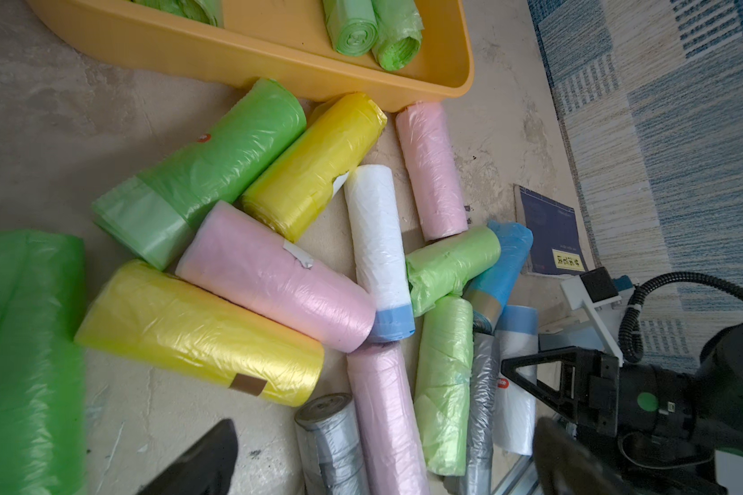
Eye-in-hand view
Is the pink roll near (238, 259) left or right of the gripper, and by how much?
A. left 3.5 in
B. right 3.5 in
A

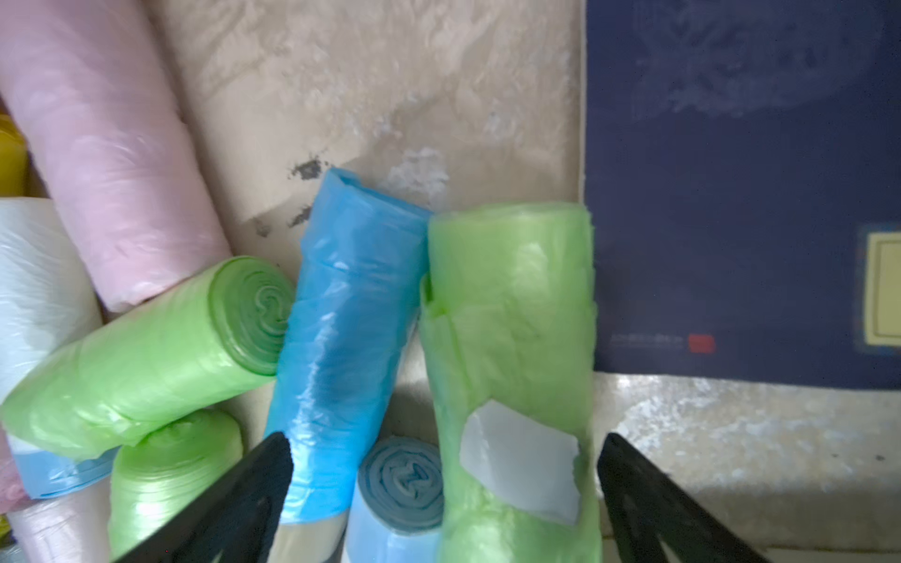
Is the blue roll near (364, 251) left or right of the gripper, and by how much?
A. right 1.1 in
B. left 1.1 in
B

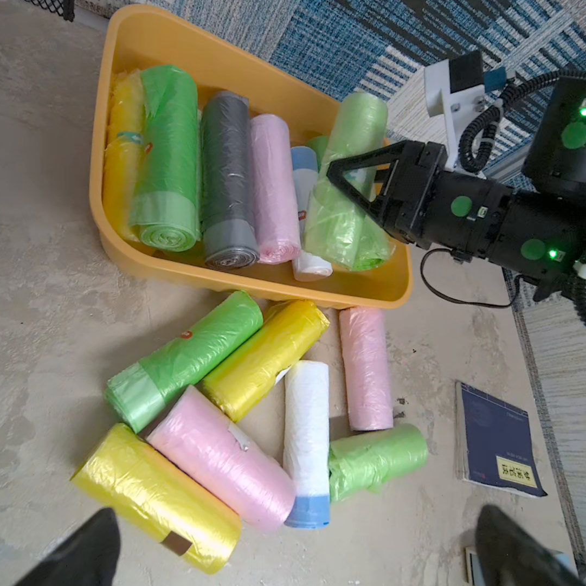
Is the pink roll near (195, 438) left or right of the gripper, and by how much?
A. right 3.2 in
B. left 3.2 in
B

